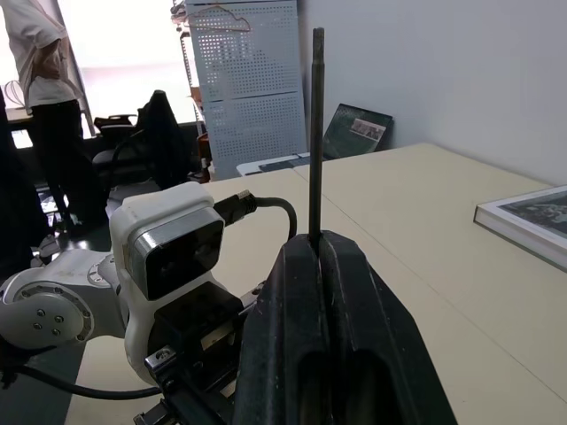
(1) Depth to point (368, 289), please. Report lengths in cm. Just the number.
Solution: 6.9
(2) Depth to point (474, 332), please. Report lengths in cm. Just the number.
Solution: 33.0
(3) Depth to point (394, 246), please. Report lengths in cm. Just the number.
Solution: 47.9
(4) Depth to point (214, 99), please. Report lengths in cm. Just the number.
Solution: 139.8
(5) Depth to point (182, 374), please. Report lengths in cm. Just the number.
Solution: 15.9
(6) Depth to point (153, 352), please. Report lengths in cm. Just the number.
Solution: 17.6
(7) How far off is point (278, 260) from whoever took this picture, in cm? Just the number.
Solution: 8.1
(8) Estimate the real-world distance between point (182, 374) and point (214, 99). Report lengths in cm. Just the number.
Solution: 136.4
